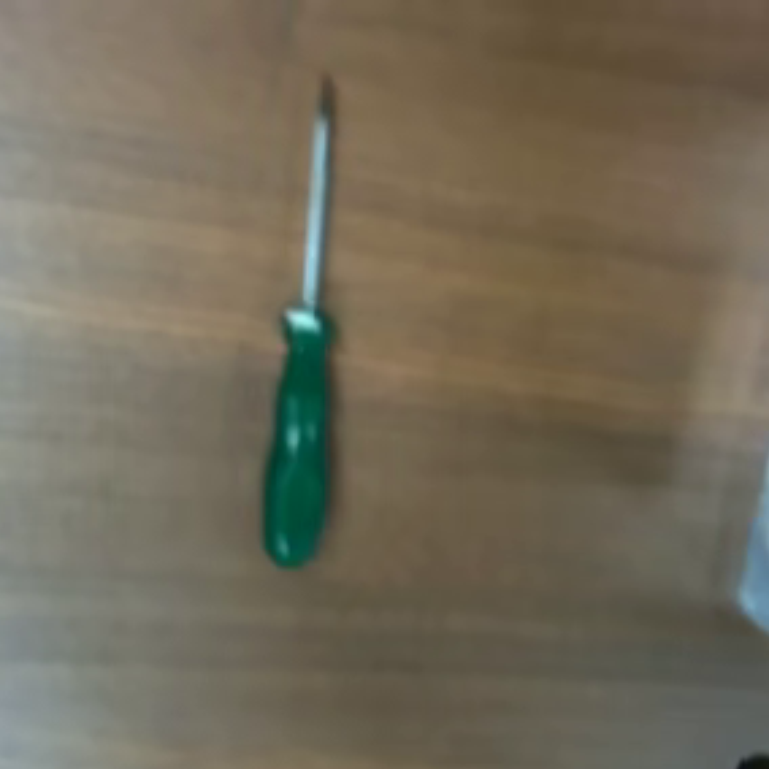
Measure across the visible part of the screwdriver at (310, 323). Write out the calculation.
Real span ~ 13.7 cm
Endpoints: (290, 567), (331, 82)
Span in the image = sqrt((331 - 290)**2 + (567 - 82)**2) = 487 px
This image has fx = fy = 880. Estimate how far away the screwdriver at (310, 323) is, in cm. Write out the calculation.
Distance = focal length * real span / span in the image = 880 * 13.7 / 487 = 24.8 cm
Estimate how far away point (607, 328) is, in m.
0.27
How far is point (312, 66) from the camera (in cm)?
24.4
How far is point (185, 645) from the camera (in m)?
0.27
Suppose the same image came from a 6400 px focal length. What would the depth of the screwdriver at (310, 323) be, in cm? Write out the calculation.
Distance = focal length * real span / span in the image = 6400 * 13.7 / 487 = 180.0 cm
